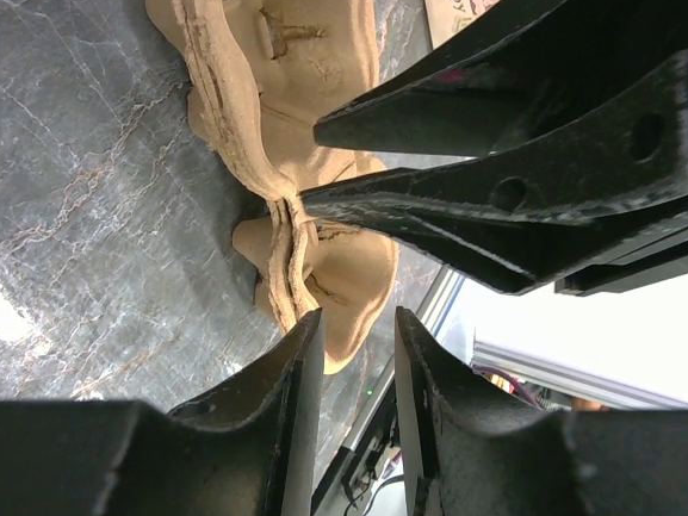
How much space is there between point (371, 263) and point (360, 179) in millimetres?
152

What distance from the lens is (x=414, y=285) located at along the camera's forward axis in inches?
19.81

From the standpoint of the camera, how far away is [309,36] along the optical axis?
0.213 meters

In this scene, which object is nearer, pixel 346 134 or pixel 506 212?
pixel 506 212

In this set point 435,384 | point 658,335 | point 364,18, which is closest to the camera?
point 435,384

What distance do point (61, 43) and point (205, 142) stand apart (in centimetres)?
6.8

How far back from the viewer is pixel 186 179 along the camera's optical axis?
0.685 feet

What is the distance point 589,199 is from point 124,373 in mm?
192

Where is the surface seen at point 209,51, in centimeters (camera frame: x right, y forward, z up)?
(-4.0, 14.1, 6.2)

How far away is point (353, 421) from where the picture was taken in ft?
1.424

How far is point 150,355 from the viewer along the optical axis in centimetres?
21.2

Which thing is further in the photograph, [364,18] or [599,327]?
[599,327]

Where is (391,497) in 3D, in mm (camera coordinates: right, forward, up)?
(61, 592, -307)

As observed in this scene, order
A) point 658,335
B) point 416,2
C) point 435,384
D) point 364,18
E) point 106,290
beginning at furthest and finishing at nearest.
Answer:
point 658,335 > point 416,2 > point 364,18 > point 106,290 > point 435,384

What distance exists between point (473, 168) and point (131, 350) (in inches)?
6.45

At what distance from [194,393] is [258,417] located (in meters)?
0.192

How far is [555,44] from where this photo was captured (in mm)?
111

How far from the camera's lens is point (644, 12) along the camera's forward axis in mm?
99

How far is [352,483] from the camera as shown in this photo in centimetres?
43.8

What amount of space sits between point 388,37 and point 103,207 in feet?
0.804

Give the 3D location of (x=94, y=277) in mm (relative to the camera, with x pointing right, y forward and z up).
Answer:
(-95, 181, -7)

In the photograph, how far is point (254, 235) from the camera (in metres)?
0.234

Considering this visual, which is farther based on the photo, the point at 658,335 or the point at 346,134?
the point at 658,335
